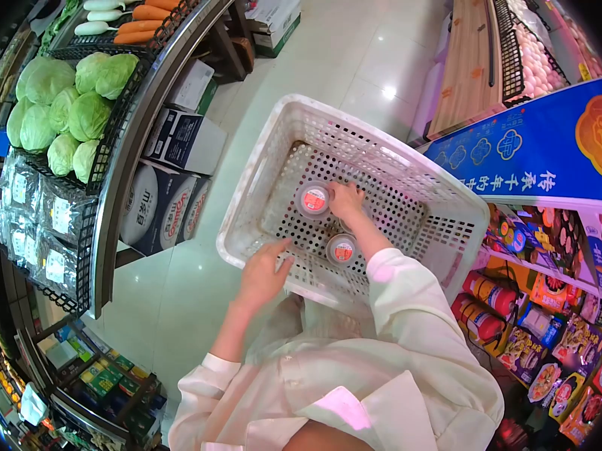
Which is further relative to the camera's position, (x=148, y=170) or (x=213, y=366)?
(x=148, y=170)

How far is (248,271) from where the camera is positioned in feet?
1.16

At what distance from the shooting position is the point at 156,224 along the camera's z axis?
81.0 cm

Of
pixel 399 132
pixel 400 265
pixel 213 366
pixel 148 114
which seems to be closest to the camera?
pixel 213 366

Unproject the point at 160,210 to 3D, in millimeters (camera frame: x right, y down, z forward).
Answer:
(-559, -66, 804)

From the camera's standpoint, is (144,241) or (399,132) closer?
(144,241)

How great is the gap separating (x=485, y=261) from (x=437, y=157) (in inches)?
32.33

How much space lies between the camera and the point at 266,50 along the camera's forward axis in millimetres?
1079

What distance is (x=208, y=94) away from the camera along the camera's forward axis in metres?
1.08

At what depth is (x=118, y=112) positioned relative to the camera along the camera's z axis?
1.242 ft

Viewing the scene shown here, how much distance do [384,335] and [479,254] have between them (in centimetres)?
117.5

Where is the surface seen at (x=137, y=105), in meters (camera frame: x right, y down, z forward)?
(-0.409, -0.312, 0.418)

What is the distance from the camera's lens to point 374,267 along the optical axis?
0.40 metres

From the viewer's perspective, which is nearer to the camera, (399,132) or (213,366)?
(213,366)

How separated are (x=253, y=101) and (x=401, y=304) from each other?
4.198ft

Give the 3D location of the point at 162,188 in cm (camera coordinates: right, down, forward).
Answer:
(-53.4, -14.9, 77.7)

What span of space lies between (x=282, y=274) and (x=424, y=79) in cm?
157.4

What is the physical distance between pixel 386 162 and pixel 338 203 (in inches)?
7.22

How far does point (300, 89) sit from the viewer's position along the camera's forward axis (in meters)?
1.14

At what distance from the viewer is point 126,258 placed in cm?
83.4

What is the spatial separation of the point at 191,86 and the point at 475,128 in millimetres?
1217

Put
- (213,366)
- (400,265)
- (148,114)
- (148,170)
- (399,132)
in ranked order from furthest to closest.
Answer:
(399,132)
(148,170)
(148,114)
(400,265)
(213,366)

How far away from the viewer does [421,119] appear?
3.439ft
